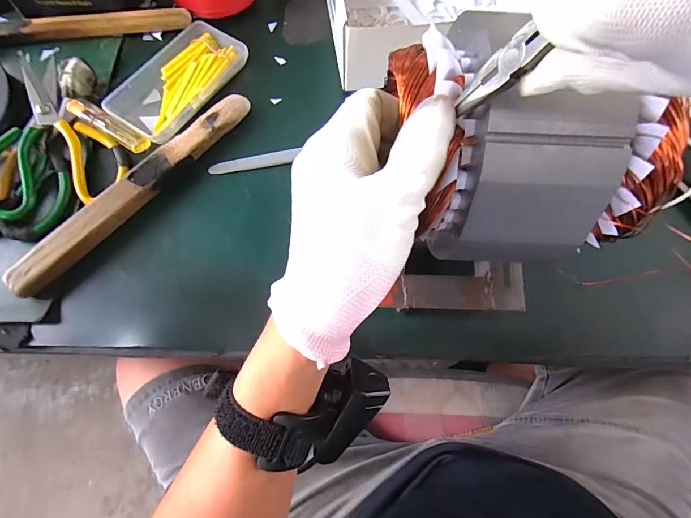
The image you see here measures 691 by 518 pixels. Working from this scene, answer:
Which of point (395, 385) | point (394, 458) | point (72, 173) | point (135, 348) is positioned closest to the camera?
point (135, 348)

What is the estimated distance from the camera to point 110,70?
41.5cm

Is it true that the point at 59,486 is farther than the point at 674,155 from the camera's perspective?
Yes

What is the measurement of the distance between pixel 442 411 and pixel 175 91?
0.528 metres

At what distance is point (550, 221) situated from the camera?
0.636 feet

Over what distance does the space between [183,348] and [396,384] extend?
0.971 ft

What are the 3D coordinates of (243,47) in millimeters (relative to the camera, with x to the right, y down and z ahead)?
(-118, -245, 414)

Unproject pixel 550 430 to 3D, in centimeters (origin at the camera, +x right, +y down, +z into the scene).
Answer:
(26.1, 21.9, 45.5)

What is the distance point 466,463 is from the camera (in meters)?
0.368

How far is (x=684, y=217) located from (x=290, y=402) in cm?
44.4

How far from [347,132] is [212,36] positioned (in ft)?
1.157

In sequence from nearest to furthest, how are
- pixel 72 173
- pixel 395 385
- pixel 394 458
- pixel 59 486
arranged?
pixel 72 173, pixel 394 458, pixel 395 385, pixel 59 486

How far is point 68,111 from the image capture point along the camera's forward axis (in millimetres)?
377

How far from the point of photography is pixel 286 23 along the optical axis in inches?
17.53

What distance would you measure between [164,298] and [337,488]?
0.277m

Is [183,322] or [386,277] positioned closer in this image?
[386,277]

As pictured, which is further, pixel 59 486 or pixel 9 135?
pixel 59 486

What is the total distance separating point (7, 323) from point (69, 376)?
0.890m

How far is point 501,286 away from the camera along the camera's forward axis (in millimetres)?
311

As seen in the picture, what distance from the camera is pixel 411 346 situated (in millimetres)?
330

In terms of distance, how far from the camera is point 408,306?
12.02 inches

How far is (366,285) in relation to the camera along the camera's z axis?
17.2 cm

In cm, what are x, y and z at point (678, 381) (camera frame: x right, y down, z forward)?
(45.0, 16.6, 48.3)
